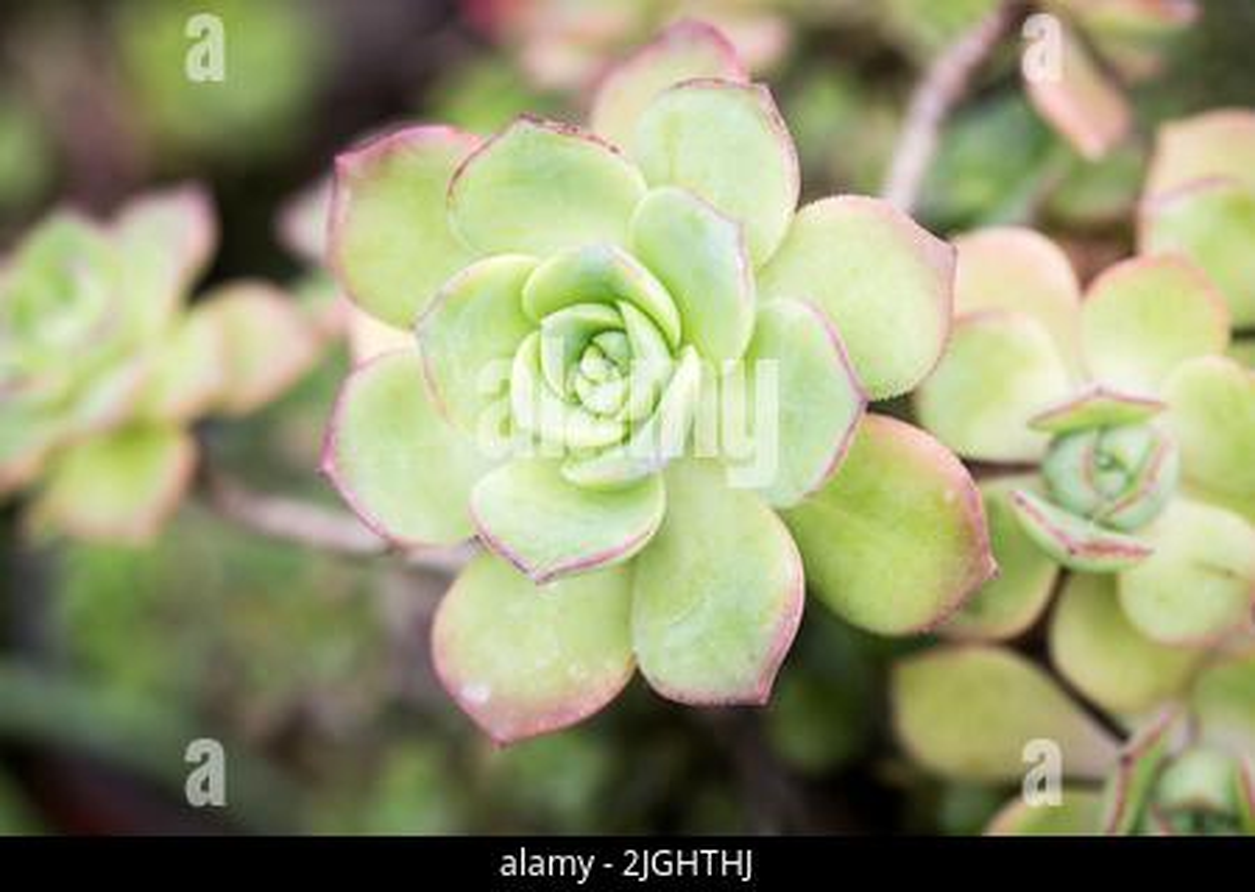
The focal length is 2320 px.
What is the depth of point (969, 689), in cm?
35.9
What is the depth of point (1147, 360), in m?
0.339
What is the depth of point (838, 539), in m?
0.318
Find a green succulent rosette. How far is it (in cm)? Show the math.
Position in the image: (637, 391)
Edge pixels: (453, 129), (799, 620)
Apparent size = sqrt((799 - 453)**2 + (620 - 129)**2) = 601 px
Physical size ~ 8.2 cm
Distance from the camera = focal length * physical size / apparent size = 2320 * 8.2 / 601 = 31.7 cm
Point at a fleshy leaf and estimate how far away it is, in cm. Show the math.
Position in the image: (715, 592)
Edge pixels: (712, 703), (718, 466)
Apparent size = sqrt((718 - 712)**2 + (703 - 466)**2) = 237 px
Physical size ~ 3.2 cm
Distance from the camera = focal length * physical size / apparent size = 2320 * 3.2 / 237 = 31.3 cm
